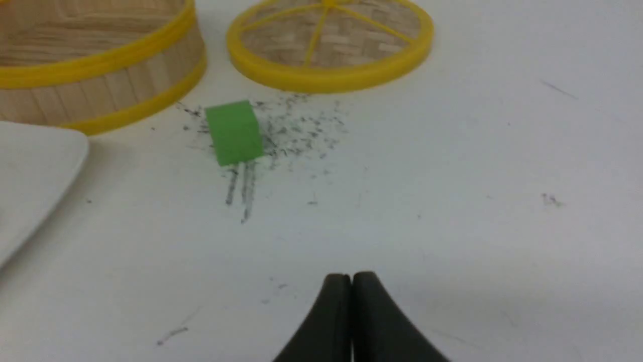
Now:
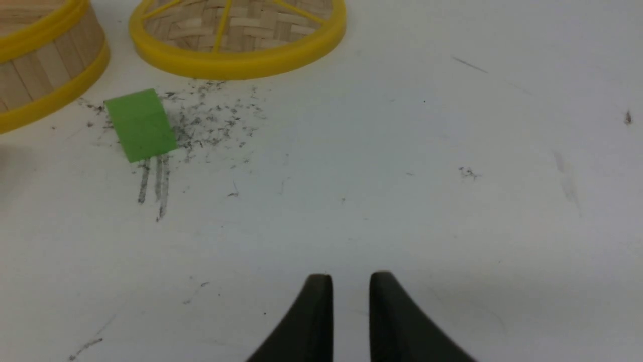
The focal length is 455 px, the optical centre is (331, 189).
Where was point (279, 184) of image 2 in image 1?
[357, 198]
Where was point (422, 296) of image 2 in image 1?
[498, 325]
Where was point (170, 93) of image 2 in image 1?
[259, 103]
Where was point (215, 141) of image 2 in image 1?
[298, 150]
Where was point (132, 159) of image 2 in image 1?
[222, 163]
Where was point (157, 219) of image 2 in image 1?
[242, 221]
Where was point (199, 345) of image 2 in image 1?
[274, 345]
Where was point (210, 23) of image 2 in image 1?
[303, 39]
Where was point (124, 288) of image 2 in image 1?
[209, 283]
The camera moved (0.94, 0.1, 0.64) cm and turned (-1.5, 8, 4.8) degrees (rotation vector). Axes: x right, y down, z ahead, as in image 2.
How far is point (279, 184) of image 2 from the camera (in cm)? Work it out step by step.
Same point in image 1: (357, 198)
Lens distortion: small
Without the rotation = (357, 198) rotated by (1.5, -8, -4.8) degrees = (294, 187)
Parallax in x = 294 - 279 = 15 px
Pixels from centre = 294 - 331 = -37 px
Depth = (focal length · move right - pixels from centre · move ahead) / parallax = (455 · 0.94 - (-37) · 0.64) / 15 = (427.7 - (-23.68)) / 15 = 451.38 / 15 = 30.1 cm
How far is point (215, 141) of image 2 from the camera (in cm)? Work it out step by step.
Same point in image 1: (298, 150)
Lens distortion: small
Without the rotation = (298, 150) rotated by (1.5, -8, -4.8) degrees = (229, 143)
Parallax in x = 229 - 215 = 14 px
Pixels from centre = 229 - 331 = -102 px
Depth = (focal length · move right - pixels from centre · move ahead) / parallax = (455 · 0.94 - (-102) · 0.64) / 14 = (427.7 - (-65.28)) / 14 = 492.98 / 14 = 35.2 cm
